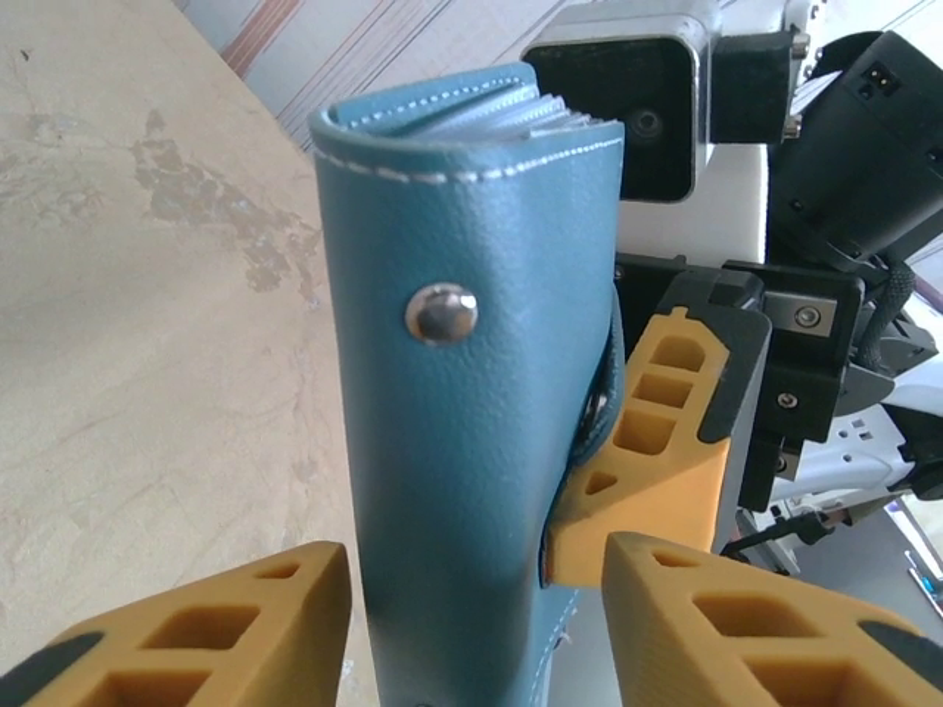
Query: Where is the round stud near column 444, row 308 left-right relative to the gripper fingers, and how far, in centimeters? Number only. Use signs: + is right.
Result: -0.3
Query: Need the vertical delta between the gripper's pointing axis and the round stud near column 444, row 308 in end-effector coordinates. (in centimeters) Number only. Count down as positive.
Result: -4.8
